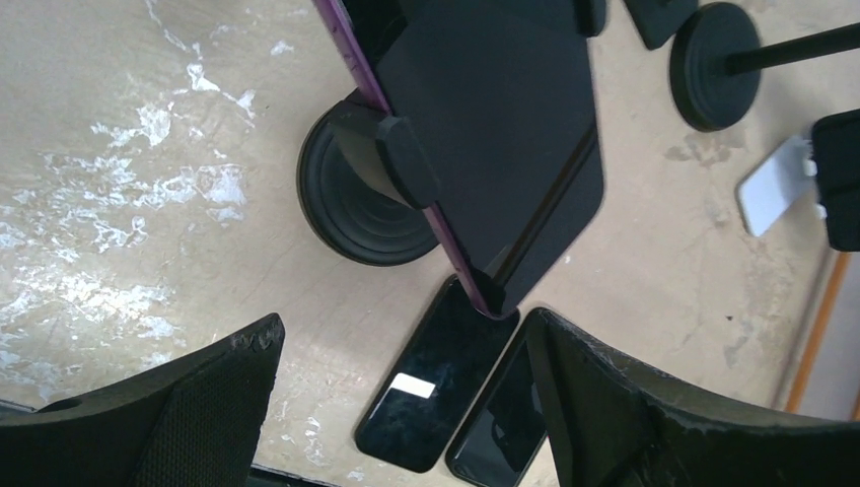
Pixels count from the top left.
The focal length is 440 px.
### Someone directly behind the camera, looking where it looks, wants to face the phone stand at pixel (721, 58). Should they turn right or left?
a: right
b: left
a: right

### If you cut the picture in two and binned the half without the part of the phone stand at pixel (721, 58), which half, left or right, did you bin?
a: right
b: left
b: left

